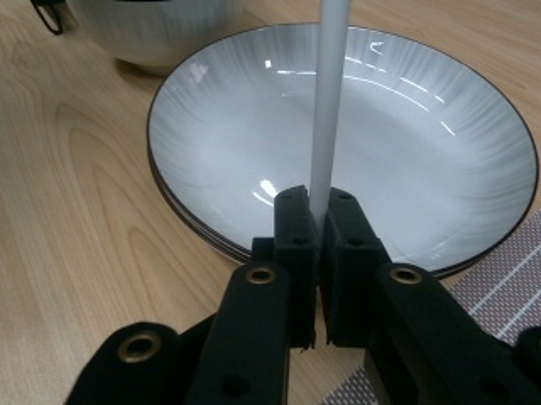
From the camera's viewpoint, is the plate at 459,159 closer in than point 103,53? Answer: Yes
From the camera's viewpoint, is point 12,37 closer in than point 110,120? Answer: No
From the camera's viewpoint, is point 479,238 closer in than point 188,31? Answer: Yes
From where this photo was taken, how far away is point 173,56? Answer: 23.0 centimetres
